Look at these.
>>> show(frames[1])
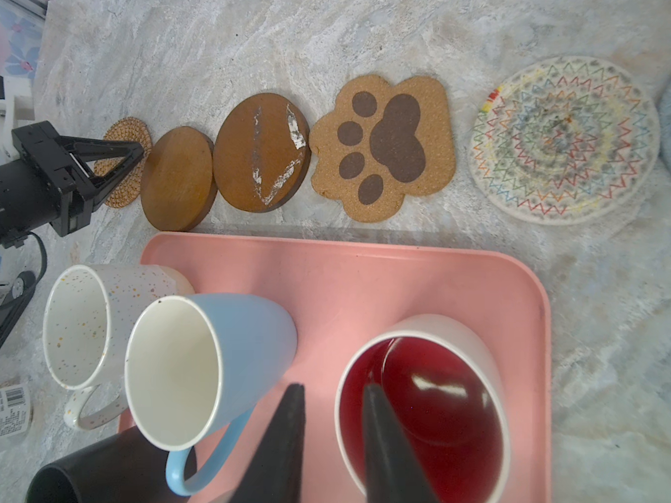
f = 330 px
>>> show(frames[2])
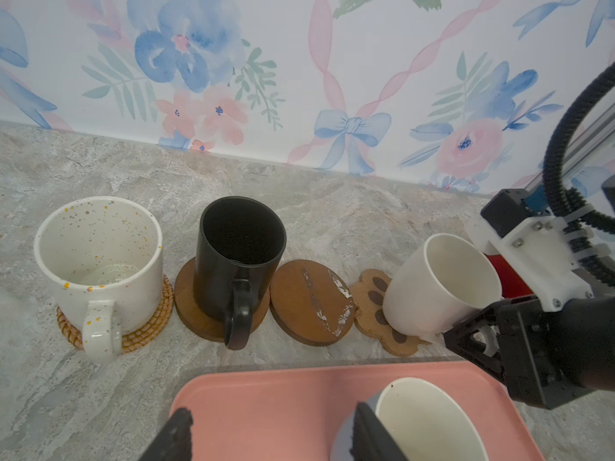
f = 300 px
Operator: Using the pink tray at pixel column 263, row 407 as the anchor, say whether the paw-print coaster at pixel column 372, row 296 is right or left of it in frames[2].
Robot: Right.
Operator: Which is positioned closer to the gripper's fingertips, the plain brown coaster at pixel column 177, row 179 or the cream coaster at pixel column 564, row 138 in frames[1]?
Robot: The cream coaster.
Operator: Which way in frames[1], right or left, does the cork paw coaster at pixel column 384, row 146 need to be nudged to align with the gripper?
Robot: Left.
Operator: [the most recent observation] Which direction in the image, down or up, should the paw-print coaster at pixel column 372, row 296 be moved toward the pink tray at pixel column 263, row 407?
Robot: Down.
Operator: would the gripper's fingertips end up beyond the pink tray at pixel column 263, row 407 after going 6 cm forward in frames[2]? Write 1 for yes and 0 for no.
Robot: 0
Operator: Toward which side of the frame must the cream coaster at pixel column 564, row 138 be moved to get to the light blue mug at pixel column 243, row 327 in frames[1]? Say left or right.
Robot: Left.
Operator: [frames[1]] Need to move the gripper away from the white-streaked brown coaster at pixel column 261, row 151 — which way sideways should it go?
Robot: Right.
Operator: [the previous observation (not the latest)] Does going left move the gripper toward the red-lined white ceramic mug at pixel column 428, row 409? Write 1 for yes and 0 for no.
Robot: 0
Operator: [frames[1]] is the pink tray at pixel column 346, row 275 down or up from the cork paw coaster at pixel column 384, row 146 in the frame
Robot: Down.
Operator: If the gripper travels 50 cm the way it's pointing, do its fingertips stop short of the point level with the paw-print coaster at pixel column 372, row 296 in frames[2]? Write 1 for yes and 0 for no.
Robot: 0
